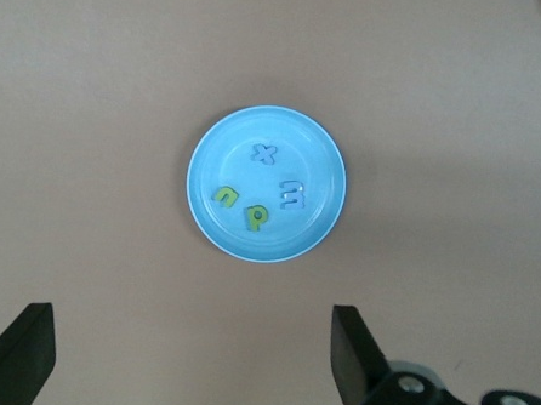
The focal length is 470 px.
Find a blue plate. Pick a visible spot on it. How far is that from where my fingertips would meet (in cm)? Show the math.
Where the fingertips would meet: pixel (192, 332), depth ≈ 16.4 cm
Blue plate: pixel (268, 180), depth ≈ 61.4 cm
Forward = object depth − fingertip depth = 61.4 − 16.4 = 45.0 cm
Right of the fingertips ≈ 7.1 cm
Down from the fingertips ≈ -2.9 cm
Total distance = √(forward² + right² + down²) = √(45.0² + 7.1² + (-2.9)²) = 45.6 cm
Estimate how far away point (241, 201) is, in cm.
61.5
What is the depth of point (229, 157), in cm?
60.9
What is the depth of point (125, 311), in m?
0.635
